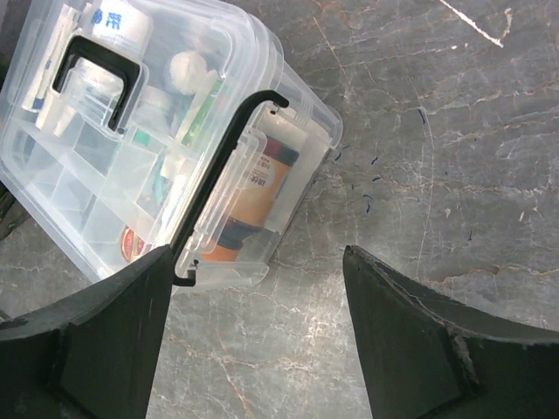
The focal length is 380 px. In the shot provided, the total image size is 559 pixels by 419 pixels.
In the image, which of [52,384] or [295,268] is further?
[295,268]

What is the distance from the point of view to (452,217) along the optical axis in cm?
24.4

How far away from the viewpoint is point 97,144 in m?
0.223

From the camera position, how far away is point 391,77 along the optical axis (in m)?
0.275

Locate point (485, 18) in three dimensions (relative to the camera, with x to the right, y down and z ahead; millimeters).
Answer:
(133, -124, 250)

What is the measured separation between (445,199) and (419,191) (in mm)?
17

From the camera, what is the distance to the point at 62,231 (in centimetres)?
22.7

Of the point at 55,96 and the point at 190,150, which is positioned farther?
the point at 55,96

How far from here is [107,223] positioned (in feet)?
0.690

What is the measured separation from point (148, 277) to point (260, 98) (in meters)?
0.101

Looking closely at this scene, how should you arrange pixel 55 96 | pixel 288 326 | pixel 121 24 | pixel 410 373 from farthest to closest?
pixel 288 326, pixel 55 96, pixel 121 24, pixel 410 373

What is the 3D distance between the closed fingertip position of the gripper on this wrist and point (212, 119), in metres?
0.070

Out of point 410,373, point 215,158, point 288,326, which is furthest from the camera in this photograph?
point 288,326

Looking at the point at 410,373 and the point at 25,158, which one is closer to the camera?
the point at 410,373

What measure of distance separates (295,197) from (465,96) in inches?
5.14

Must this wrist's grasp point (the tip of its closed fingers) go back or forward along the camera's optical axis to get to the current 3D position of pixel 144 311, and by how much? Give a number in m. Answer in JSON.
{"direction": "back", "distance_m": 0.040}

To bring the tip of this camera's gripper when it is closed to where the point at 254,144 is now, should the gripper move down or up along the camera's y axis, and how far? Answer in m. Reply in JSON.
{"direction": "up", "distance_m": 0.049}

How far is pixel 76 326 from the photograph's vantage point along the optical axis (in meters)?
0.070

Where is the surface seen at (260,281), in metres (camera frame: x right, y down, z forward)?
(-0.015, 0.058, 0.302)

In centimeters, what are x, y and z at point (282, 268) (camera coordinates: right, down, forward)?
(0.2, 4.6, 29.8)

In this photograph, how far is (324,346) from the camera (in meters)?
0.273

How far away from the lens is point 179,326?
342 mm

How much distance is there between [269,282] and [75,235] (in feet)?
0.483

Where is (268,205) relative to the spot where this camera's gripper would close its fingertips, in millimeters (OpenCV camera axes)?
(1, -20, 111)

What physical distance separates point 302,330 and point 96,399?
218mm

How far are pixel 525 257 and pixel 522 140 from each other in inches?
2.76

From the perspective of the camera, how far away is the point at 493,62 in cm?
24.4
